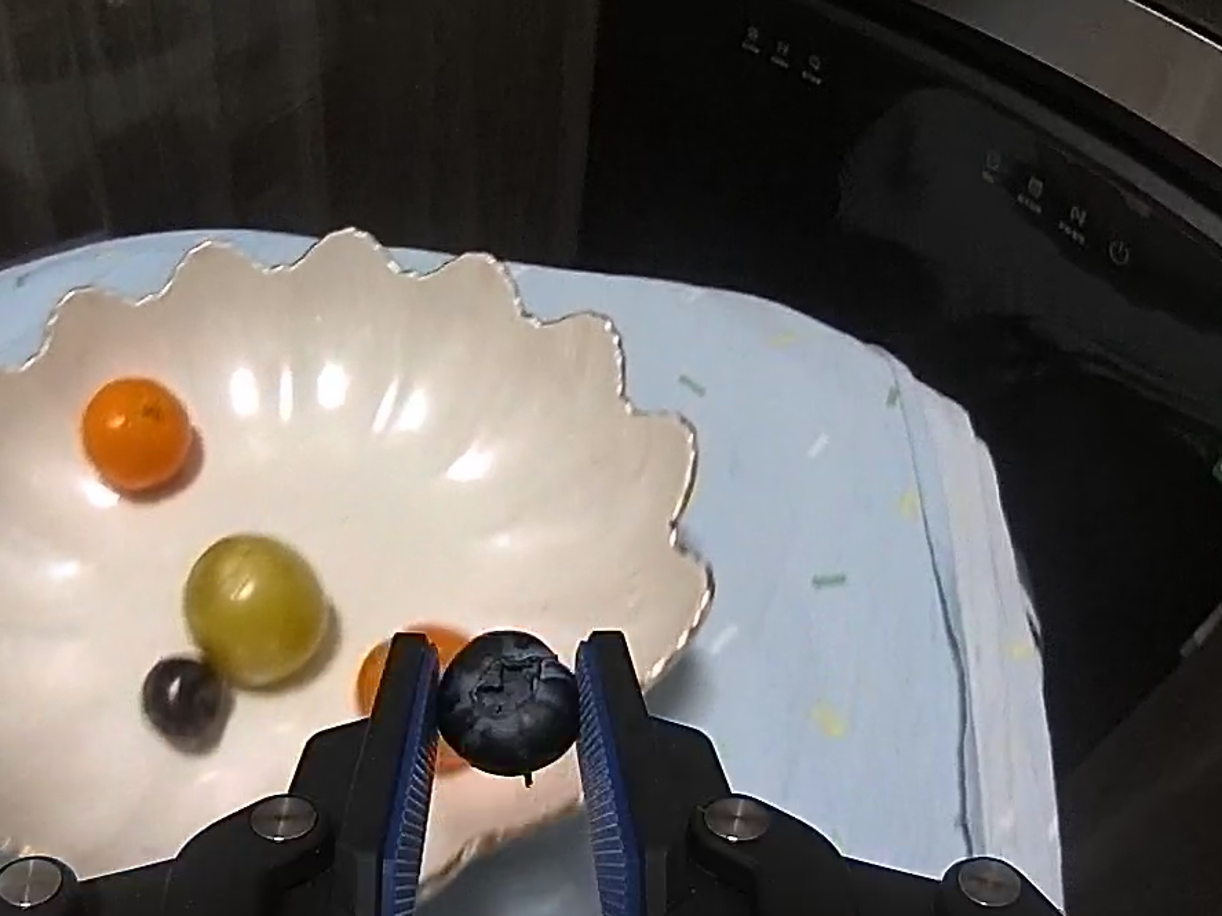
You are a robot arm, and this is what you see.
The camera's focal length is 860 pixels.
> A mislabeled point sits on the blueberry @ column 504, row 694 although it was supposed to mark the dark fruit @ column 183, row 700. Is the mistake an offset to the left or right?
Right
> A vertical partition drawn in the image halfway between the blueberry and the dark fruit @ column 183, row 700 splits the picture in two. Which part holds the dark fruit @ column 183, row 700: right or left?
Left
